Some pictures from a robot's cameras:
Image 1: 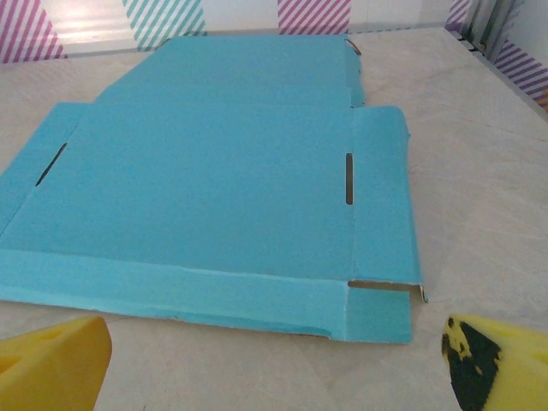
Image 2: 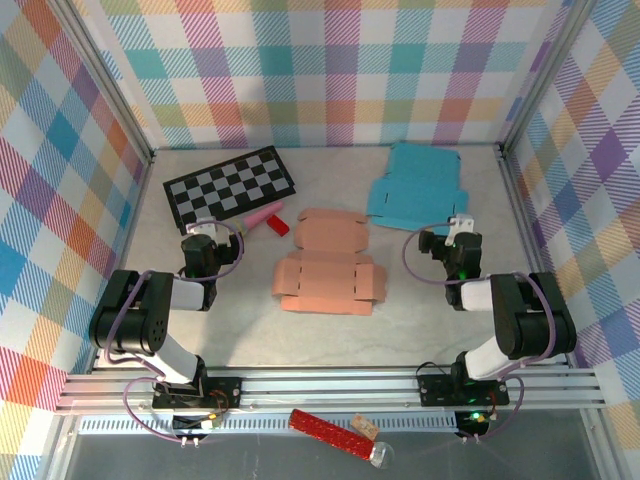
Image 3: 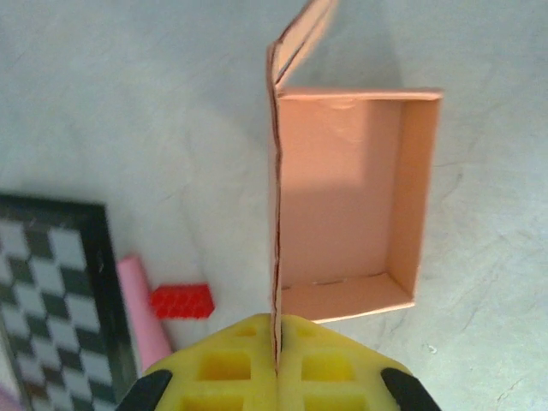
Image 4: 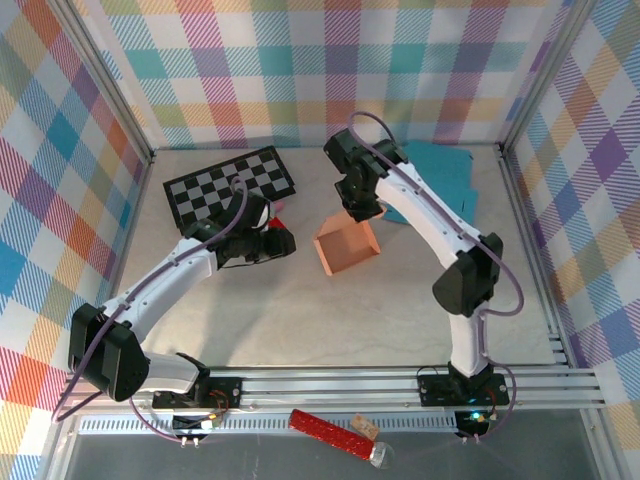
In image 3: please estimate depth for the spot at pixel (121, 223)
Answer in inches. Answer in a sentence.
The distance between the camera and the spot at pixel (121, 223) comes out to 14.4 inches.
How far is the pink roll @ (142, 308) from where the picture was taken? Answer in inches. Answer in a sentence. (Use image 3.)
In camera coordinates, the pink roll @ (142, 308) has a depth of 14.4 inches.
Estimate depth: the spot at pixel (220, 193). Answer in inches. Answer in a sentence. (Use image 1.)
The scene depth at the spot at pixel (220, 193) is 7.8 inches.
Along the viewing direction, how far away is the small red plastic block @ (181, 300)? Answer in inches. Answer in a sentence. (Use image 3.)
The estimated depth of the small red plastic block @ (181, 300) from the camera is 13.7 inches.
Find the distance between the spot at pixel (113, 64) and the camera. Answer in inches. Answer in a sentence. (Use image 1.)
Along the camera's viewing axis, the spot at pixel (113, 64) is 14.8 inches out.
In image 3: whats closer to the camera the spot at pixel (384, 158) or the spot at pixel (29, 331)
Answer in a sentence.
Comparing the spot at pixel (384, 158) and the spot at pixel (29, 331), the smaller distance from the camera belongs to the spot at pixel (384, 158).
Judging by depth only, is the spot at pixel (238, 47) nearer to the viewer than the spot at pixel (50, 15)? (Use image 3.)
yes
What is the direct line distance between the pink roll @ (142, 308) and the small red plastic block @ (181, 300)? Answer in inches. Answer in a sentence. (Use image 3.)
The estimated distance from the small red plastic block @ (181, 300) to the pink roll @ (142, 308) is 2.1 inches.
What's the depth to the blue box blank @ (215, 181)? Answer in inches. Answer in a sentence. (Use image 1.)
The blue box blank @ (215, 181) appears at a camera distance of 8.0 inches.
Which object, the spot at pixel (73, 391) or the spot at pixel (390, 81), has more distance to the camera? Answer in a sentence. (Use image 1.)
Comparing the spot at pixel (73, 391) with the spot at pixel (390, 81), the object at greater depth is the spot at pixel (390, 81).
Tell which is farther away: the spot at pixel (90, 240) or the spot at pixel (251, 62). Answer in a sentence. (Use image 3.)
Of the spot at pixel (90, 240) and the spot at pixel (251, 62), the one with the larger depth is the spot at pixel (90, 240).
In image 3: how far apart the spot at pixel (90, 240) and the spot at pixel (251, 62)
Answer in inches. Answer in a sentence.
A straight line from the spot at pixel (90, 240) to the spot at pixel (251, 62) would be 9.5 inches long.
